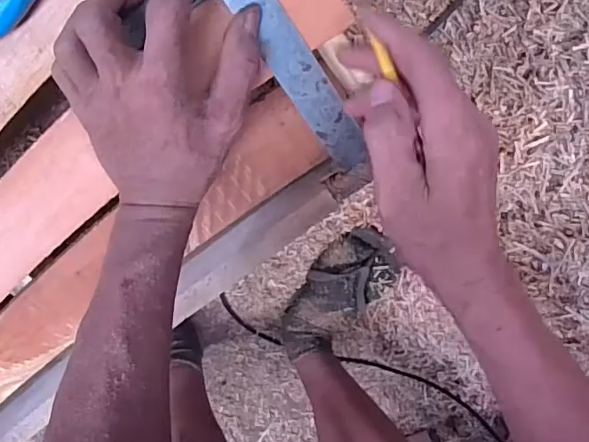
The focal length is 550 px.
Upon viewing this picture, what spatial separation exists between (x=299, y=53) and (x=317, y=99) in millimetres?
35

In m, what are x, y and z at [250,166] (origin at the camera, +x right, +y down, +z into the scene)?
(-0.036, -0.043, 0.440)

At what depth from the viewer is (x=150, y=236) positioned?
0.33 m

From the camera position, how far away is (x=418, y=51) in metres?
0.27

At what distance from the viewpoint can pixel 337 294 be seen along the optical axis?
2.680 feet

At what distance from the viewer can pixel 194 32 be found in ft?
1.10

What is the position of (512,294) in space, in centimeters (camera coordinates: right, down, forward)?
(12.6, 4.3, 29.8)

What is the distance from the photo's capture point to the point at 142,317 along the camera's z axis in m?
0.31

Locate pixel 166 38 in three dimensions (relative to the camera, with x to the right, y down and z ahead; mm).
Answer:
(-75, -98, 286)

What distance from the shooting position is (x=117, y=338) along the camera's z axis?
30.0 centimetres

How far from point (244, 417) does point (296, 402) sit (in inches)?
4.34

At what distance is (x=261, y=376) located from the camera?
40.12 inches

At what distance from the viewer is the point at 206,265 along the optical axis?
0.45 metres

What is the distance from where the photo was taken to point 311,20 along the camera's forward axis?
344mm
